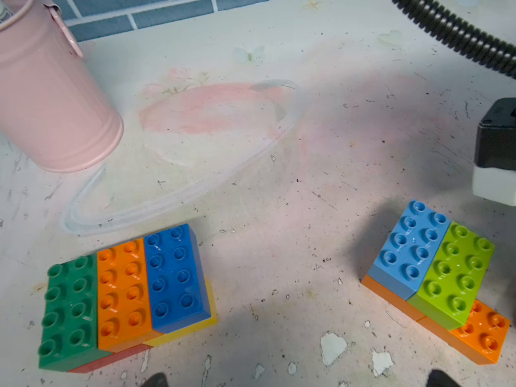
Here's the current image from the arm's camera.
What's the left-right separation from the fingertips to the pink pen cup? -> Close to 20.9 centimeters left.
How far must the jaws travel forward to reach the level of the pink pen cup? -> Something like 16.7 centimeters.
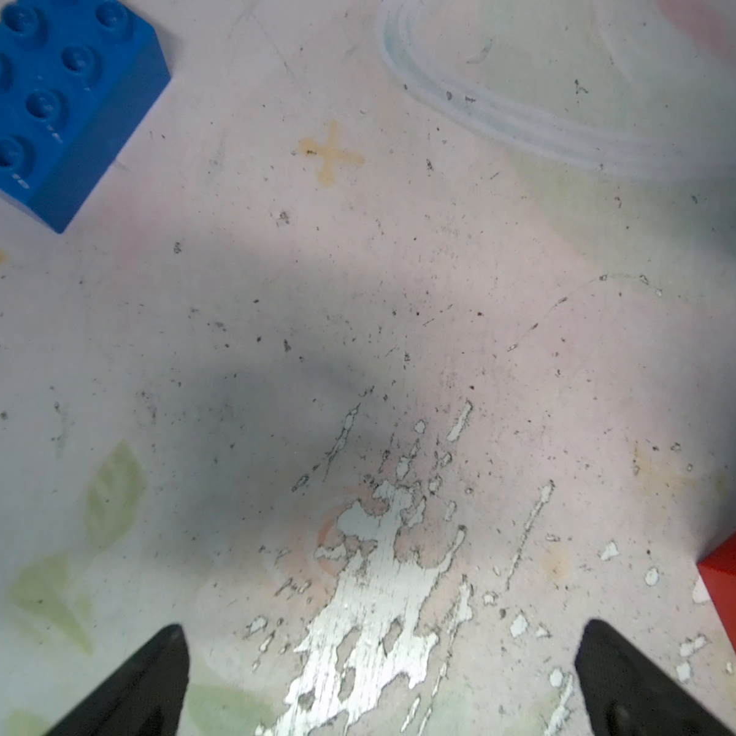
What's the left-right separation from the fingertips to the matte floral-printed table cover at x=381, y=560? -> Close to 0.1 centimeters left.
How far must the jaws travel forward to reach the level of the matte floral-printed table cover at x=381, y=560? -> Something like 4.6 centimeters.
